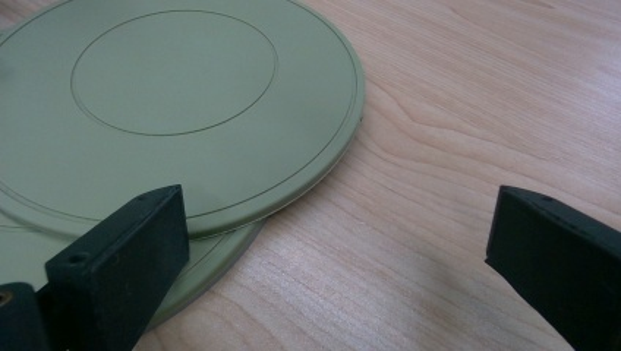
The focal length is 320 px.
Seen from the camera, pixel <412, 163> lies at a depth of 0.134 meters.
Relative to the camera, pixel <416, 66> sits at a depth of 0.170 meters.
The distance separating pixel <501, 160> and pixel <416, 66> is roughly 0.066 meters.
